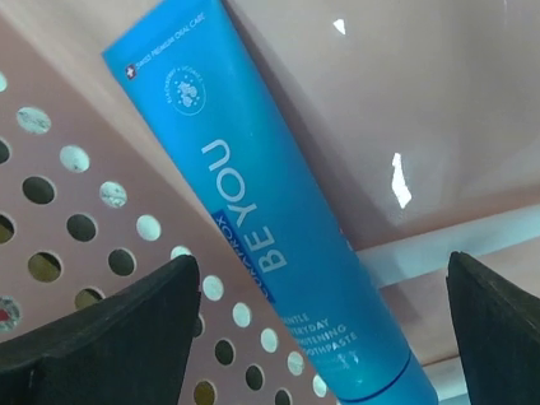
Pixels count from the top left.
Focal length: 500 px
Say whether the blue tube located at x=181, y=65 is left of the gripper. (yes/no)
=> yes
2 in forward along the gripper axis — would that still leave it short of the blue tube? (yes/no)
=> no
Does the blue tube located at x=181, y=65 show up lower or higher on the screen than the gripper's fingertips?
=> higher
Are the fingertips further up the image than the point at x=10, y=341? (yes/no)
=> yes
